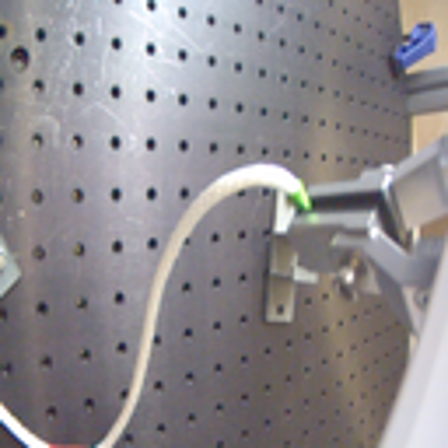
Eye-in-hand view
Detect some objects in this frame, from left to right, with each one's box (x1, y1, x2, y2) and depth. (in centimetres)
1. metal bracket: [0, 238, 21, 298], 18.1 cm
2. metal bracket: [266, 192, 318, 322], 28.8 cm
3. blue plastic clip: [392, 21, 438, 77], 41.7 cm

